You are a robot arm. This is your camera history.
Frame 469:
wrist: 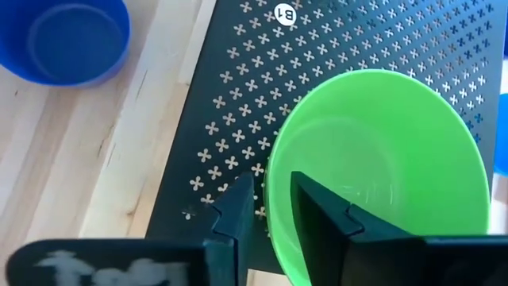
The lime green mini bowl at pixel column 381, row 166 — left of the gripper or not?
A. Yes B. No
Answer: B. No
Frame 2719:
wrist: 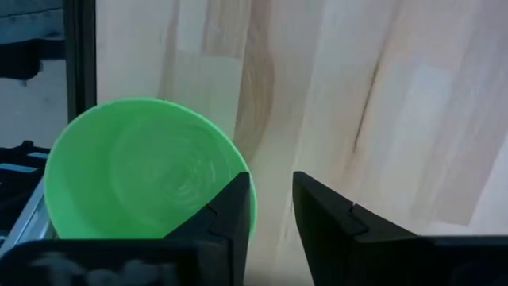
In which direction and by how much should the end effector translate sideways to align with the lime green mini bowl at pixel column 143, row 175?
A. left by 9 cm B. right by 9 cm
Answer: A. left by 9 cm
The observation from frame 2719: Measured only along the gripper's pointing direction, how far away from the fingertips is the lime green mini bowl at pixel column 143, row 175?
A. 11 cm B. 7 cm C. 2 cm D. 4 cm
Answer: B. 7 cm
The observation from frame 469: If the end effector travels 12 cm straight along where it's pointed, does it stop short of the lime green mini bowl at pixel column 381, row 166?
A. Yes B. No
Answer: B. No
